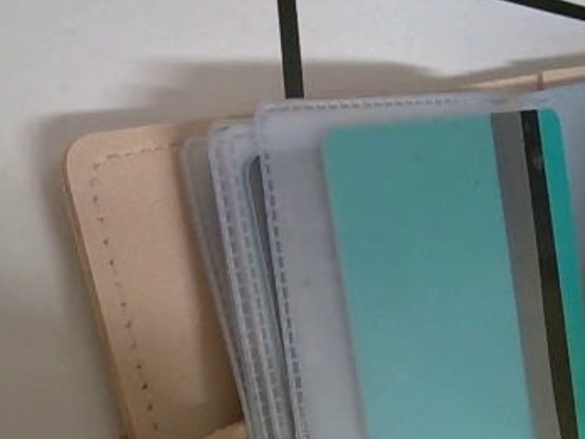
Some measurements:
1. If I'm looking through this camera, how far away is pixel <54, 46>? Answer in a sentence.
Seen from the camera, pixel <54, 46> lies at a depth of 97 millimeters.
2. depth from camera for the teal card seen at <444, 375>
Answer in a sentence.
The camera is separated from the teal card seen at <444, 375> by 102 millimeters.
3. What's the camera depth reading for pixel <560, 194>? Answer in a sentence.
Seen from the camera, pixel <560, 194> lies at a depth of 121 millimeters.
4. Estimate the true distance between the teal card seen at <444, 375> and pixel <110, 364>. Answer in a sentence.
As the crow flies, the teal card seen at <444, 375> to pixel <110, 364> is 51 millimeters.
5. What's the depth of pixel <279, 423> in this frame? Answer in a sentence.
Measured from the camera, pixel <279, 423> is 90 millimeters away.
6. What depth does the camera see pixel <163, 4> at? Answer in a sentence.
The distance from the camera to pixel <163, 4> is 107 millimeters.
